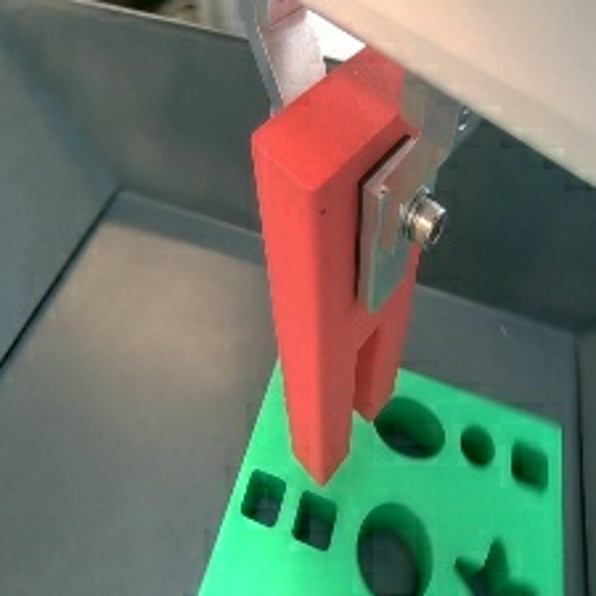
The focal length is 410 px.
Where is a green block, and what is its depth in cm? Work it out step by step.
Pixel: (472, 499)
Endpoints: (223, 523), (560, 523)
Size in the image = 560 - 223 = 337 px
Actual size ≈ 23.9 cm
Depth = focal length · actual size / size in the image = 410 · 23.9 / 337 = 29.1 cm
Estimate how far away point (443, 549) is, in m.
0.284
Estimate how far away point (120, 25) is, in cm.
37.7
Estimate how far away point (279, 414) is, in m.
0.325
